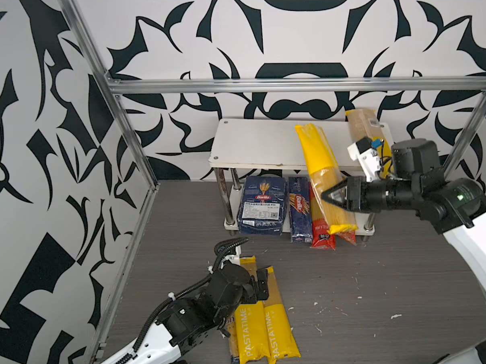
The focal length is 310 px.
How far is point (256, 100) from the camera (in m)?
1.02
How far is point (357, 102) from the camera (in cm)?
101.8
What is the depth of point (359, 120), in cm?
87.2
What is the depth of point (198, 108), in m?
1.04
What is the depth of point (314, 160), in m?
0.67
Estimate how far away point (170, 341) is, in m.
0.49
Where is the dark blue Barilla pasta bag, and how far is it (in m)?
(262, 198), 0.996 m
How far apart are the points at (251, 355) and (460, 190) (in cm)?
61.8
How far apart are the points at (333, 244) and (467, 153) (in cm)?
63.1
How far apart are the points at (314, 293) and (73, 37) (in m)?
0.99
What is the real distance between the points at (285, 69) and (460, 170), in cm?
75.7
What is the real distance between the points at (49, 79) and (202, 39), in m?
0.39
